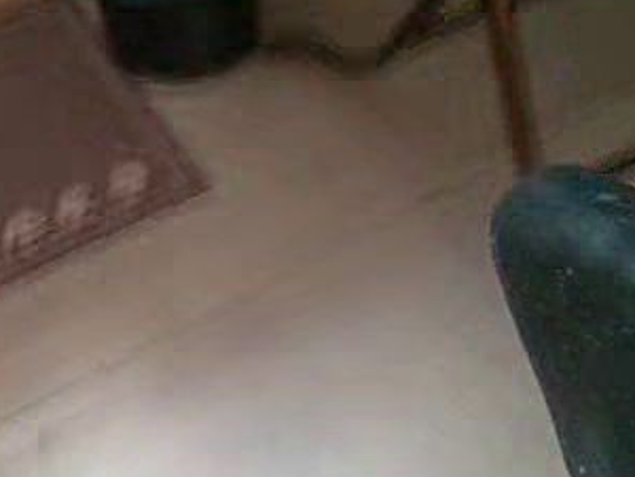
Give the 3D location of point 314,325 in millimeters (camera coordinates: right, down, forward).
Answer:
(-5, 88, 903)

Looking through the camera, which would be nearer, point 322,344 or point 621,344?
point 621,344

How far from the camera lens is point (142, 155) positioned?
105.0cm

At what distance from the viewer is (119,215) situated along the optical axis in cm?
99.1

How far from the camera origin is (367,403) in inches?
33.83

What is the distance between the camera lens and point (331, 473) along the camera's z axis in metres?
0.824

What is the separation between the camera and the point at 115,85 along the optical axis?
112.7cm

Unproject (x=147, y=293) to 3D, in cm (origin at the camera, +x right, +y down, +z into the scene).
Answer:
(-18.7, 6.0, 92.5)

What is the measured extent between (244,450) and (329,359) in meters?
0.126

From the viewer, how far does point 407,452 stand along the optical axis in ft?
2.745

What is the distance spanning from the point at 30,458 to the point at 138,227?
28.7 centimetres

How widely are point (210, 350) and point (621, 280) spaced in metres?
0.823

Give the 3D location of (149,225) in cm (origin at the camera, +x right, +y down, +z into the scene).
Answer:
(-19.6, -1.5, 97.9)

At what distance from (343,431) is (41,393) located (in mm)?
309

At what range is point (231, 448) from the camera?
0.835 meters

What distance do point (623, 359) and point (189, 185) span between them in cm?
95.6

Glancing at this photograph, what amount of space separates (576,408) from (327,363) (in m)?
0.798

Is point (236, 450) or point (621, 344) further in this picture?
point (236, 450)

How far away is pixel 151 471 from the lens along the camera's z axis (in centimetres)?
82.2

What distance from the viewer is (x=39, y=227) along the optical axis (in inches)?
38.66
